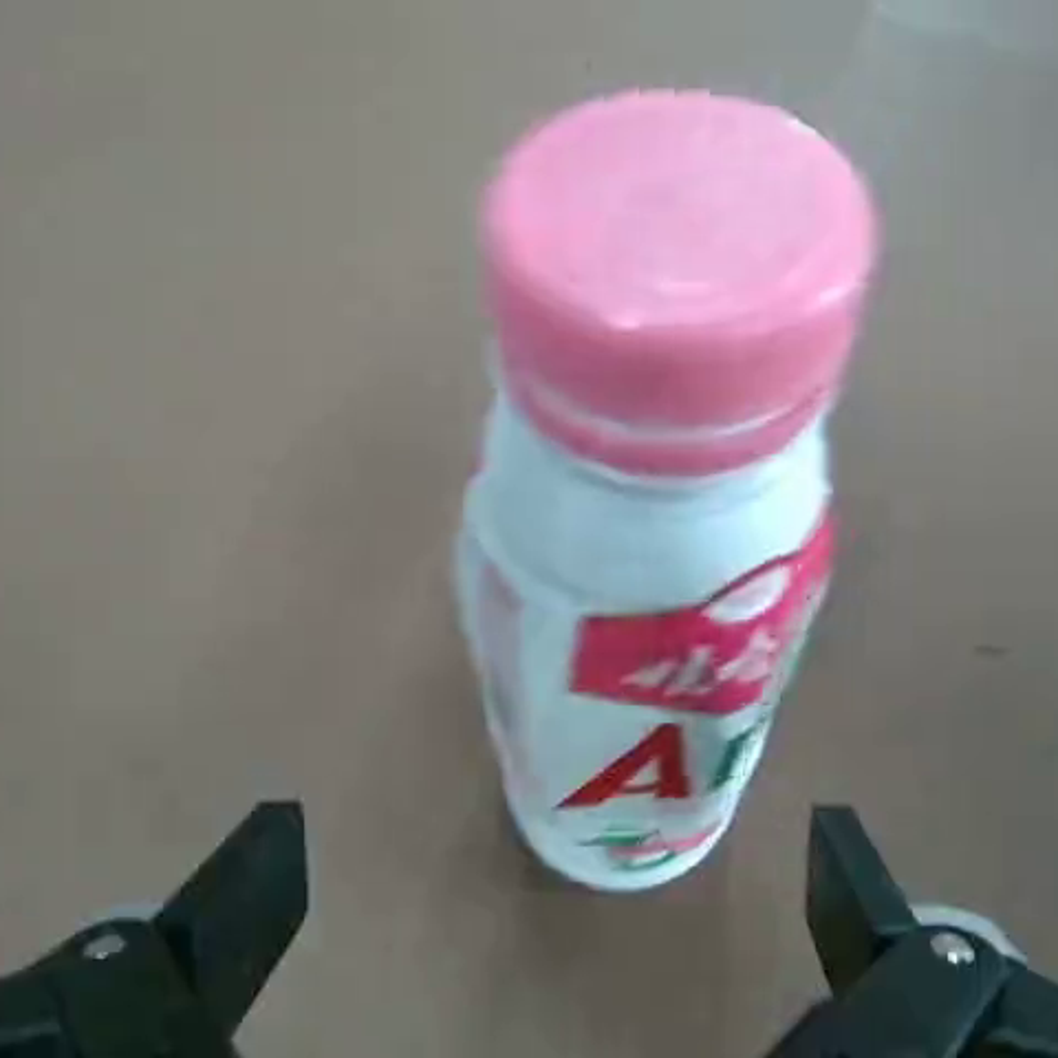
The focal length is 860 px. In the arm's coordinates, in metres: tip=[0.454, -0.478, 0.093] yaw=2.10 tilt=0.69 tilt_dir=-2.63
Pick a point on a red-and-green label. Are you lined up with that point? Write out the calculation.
Red-and-green label: at (660, 664)
Going straight down, the gripper lands at: (578, 908)
Error right in the picture ≈ 0.015 m
Error up in the picture ≈ 0.008 m
Picture right, in the arm's axes = (cos(yaw), sin(yaw)) = (cos(2.10), sin(2.10)) = (-0.505, 0.863)
Picture up, in the arm's axes = (-sin(yaw), cos(yaw)) = (-0.863, -0.505)
Move = error right · picture right + error up · picture up = 0.015 · (-0.505, 0.863) + 0.008 · (-0.863, -0.505) = (-0.014, 0.009) m
Goal = tip + move = (0.454, -0.478) + (-0.014, 0.009) = (0.440, -0.469) m
Distance to move = √((-0.014)² + 0.009²) = 0.017 m
Lined up (within 0.02 m)? 0.017 < 0.02, so yes
